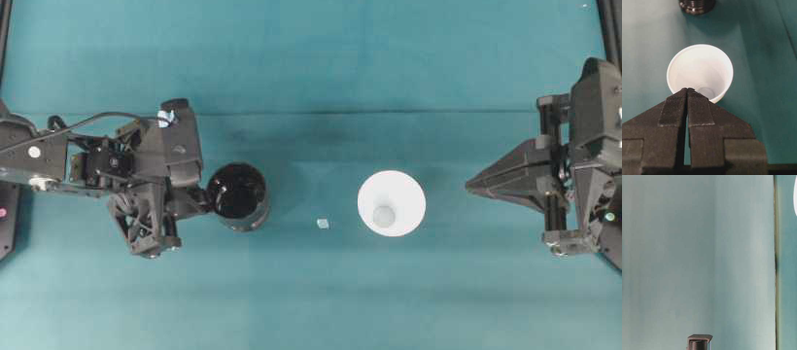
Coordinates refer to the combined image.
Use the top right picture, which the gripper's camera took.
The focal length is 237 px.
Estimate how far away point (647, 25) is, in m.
0.414
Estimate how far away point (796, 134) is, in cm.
30.8
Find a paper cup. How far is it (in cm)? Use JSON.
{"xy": [700, 71], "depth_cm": 33.2}
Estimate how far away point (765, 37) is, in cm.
37.1
